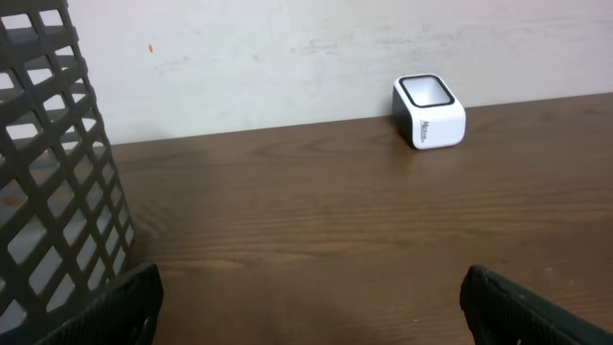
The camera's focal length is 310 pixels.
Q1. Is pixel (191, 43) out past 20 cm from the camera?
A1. Yes

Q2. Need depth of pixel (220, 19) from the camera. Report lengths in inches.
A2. Roughly 19.2 in

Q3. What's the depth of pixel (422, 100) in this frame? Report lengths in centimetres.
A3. Roughly 50.0 cm

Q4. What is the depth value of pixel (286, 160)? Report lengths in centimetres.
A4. Roughly 48.6 cm

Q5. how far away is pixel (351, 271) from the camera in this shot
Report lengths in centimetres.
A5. Roughly 29.9 cm

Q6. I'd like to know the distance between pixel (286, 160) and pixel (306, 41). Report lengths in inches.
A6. Roughly 8.1 in

